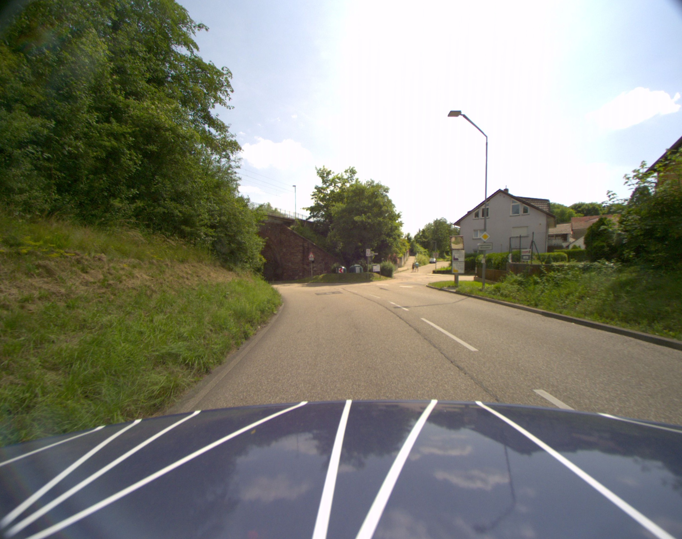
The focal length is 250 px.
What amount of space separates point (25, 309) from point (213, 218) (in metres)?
8.99

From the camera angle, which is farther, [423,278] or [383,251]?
[383,251]

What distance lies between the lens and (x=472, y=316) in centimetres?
752

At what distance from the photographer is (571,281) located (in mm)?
8299

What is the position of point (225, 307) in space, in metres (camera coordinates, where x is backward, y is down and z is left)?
(-7.00, 1.05, 3.14)

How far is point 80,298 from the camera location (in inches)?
160

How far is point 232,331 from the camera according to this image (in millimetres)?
5934

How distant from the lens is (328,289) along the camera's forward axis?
20.7 metres

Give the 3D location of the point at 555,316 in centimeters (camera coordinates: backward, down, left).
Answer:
(-675, 130, -595)

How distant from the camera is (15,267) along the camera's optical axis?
3723 millimetres

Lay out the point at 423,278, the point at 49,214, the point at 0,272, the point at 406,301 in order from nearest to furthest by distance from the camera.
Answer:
the point at 0,272 → the point at 49,214 → the point at 406,301 → the point at 423,278

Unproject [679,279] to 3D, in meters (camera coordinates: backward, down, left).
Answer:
(-5.70, 0.24, -8.05)

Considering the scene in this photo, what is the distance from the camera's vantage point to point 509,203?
1285 inches

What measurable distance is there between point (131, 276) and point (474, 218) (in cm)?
3883

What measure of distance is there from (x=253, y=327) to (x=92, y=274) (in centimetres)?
330

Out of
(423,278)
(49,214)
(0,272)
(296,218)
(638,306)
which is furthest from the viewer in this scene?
(296,218)

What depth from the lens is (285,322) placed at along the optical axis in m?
8.36

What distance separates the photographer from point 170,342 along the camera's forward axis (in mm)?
4094

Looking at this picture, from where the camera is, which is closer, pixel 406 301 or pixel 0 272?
pixel 0 272

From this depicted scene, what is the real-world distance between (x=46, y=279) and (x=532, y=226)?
39843 mm

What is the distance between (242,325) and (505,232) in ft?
121

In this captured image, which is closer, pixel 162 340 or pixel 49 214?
pixel 162 340

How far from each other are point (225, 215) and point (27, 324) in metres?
9.64
